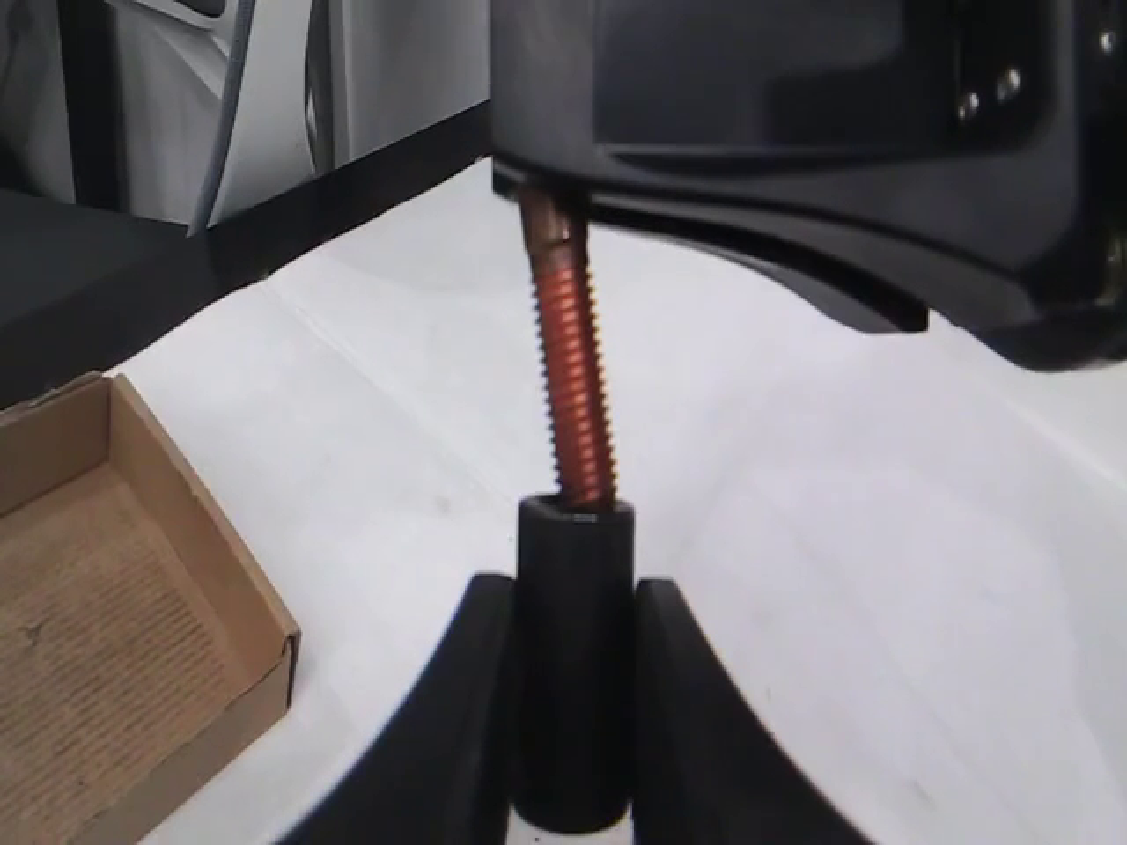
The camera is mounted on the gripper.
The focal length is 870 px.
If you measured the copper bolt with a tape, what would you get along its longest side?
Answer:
Estimated 3.9 cm.
